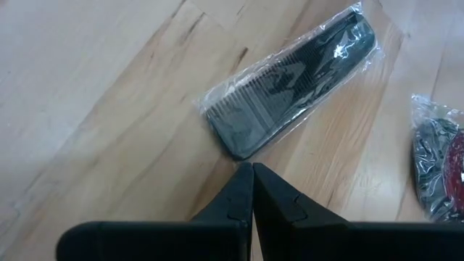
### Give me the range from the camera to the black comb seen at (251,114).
It's 4 inches away.

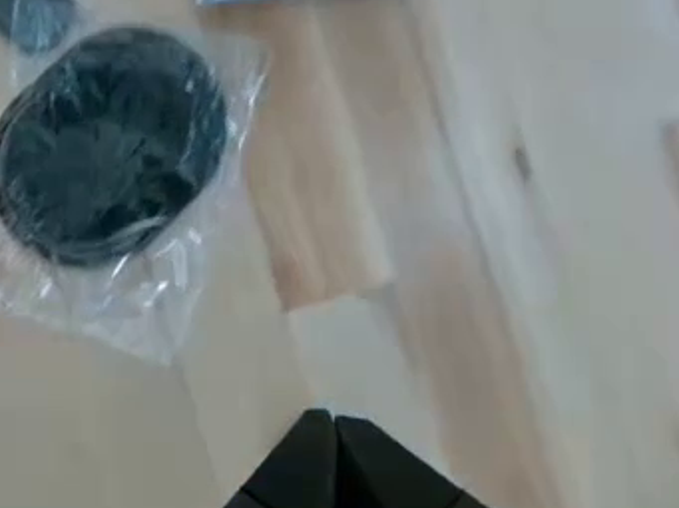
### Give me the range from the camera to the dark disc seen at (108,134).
It's 10 inches away.

